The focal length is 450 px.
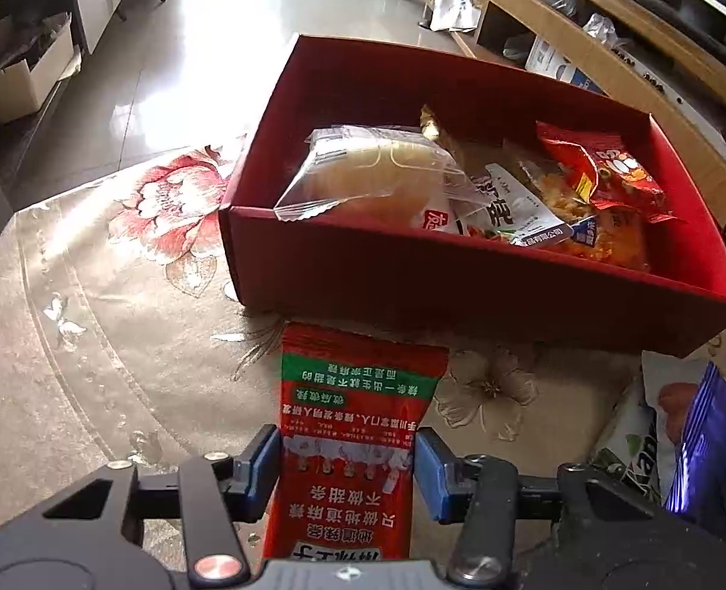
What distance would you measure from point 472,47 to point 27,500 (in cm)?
97.3

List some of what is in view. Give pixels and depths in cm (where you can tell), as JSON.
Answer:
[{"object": "clear-wrapped bun", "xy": [374, 176]}, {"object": "red chip bag", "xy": [606, 170], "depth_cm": 22.1}, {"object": "floral tablecloth", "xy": [106, 301], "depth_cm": 20.6}]

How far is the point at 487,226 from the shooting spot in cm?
24.6

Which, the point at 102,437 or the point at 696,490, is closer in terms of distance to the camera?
the point at 696,490

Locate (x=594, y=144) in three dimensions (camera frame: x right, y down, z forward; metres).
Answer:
(0.163, -0.109, 0.270)

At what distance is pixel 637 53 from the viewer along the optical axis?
46.2 cm

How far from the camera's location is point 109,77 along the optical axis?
840 millimetres

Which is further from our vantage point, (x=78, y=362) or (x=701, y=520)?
(x=78, y=362)

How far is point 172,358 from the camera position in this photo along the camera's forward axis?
0.194m

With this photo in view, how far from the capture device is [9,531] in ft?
0.165

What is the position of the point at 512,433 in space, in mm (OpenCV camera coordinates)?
(72, 65, 195)

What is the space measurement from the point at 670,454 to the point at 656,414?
0.023 meters

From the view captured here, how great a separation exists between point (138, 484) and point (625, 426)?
211 millimetres

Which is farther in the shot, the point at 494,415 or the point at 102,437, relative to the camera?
the point at 494,415

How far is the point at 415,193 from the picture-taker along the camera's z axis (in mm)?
178

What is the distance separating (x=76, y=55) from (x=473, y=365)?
3.070ft

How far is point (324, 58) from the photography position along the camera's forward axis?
0.268 m

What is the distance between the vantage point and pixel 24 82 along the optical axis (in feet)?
1.584
